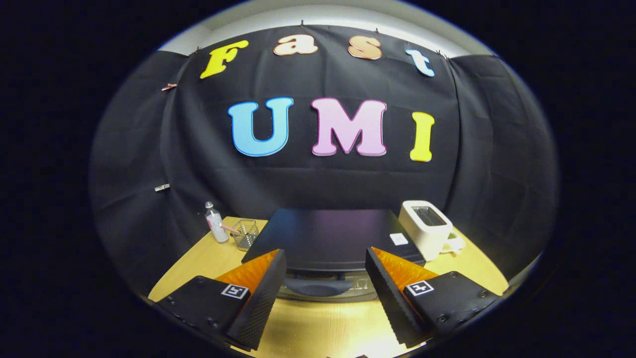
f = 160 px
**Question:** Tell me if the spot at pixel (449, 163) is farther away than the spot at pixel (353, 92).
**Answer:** yes

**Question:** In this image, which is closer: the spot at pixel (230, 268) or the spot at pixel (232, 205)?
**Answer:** the spot at pixel (230, 268)

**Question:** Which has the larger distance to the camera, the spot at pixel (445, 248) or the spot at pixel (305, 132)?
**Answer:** the spot at pixel (305, 132)

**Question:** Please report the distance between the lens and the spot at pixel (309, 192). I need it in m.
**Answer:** 0.822 m

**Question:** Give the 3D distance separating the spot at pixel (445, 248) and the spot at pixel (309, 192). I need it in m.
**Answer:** 0.682 m

